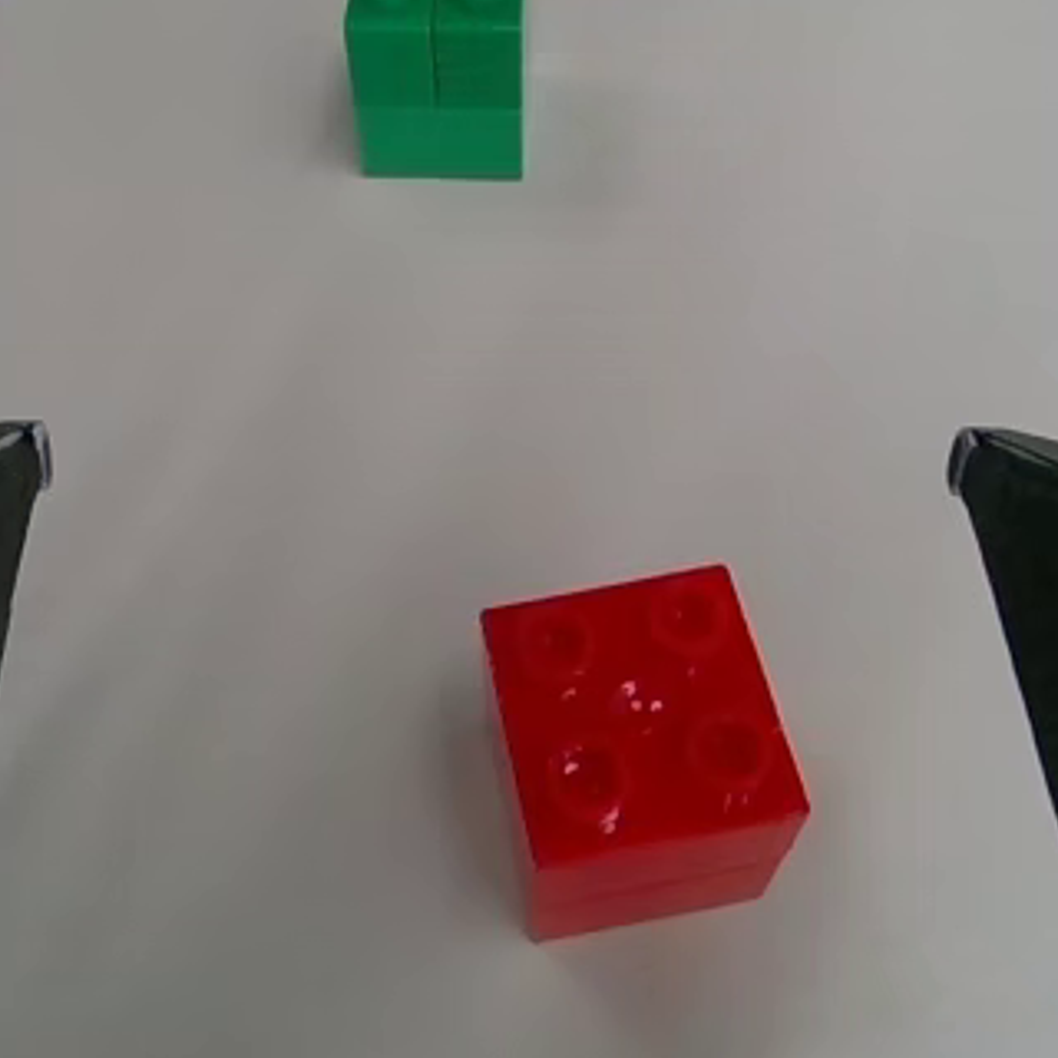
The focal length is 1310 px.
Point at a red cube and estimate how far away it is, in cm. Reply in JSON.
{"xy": [656, 791], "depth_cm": 14.3}
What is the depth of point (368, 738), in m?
0.185
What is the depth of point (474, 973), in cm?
16.6
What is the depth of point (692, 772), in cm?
14.4
